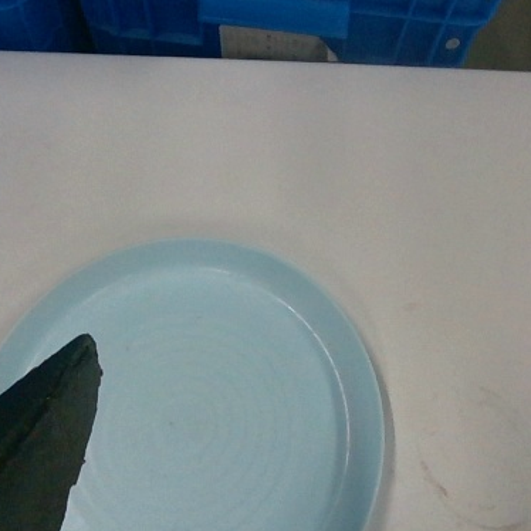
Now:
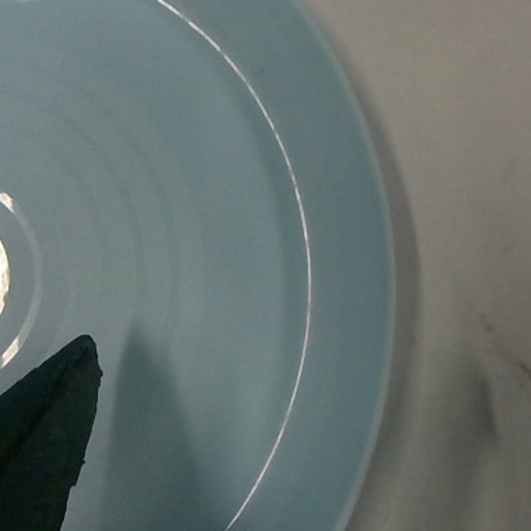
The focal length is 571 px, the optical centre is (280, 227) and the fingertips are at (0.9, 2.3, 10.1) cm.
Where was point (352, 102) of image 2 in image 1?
[367, 361]
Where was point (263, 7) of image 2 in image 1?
[331, 320]
